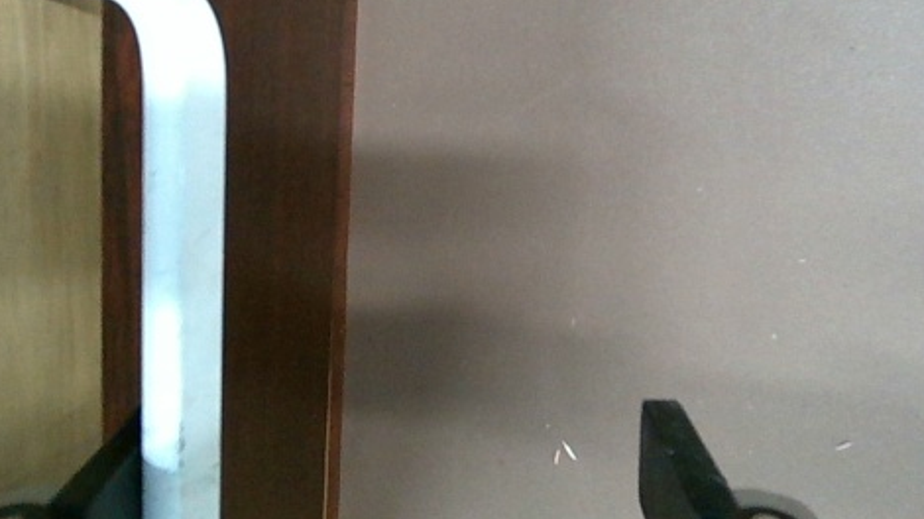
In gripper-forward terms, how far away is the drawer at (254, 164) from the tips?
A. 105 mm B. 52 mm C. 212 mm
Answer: B.
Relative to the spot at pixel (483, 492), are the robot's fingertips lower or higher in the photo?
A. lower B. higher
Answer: B.
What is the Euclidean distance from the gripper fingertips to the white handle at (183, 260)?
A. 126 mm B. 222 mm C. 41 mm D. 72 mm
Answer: D.
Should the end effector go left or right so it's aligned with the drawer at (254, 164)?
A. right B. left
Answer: B.
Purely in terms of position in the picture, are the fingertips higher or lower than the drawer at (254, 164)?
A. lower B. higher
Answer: A.
